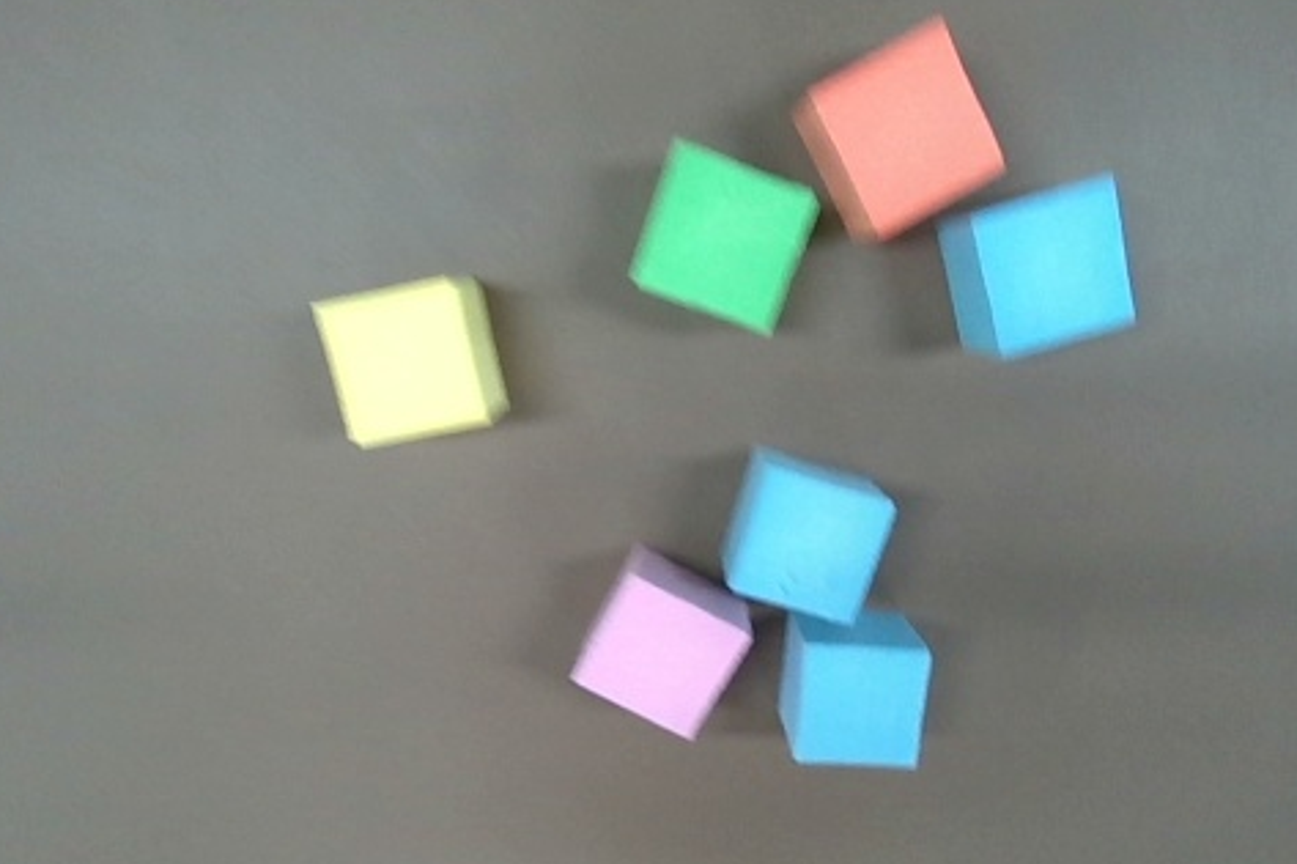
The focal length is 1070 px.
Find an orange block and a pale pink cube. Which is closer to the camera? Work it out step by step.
Orange block: pixel (898, 135), depth: about 44.4 cm
Pale pink cube: pixel (659, 656), depth: about 50.3 cm
Depths: 44.4 < 50.3
Answer: orange block
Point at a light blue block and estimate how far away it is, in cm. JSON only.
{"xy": [856, 684], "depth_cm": 50.3}
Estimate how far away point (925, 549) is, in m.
0.554
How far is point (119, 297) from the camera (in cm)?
51.3
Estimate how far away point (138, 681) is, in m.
0.566
